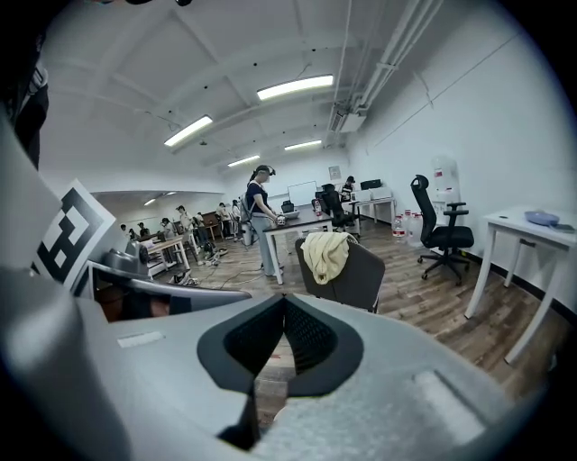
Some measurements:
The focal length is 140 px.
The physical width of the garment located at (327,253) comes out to 18 cm.
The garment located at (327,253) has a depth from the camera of 45 cm.
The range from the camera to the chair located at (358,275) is 49 cm.
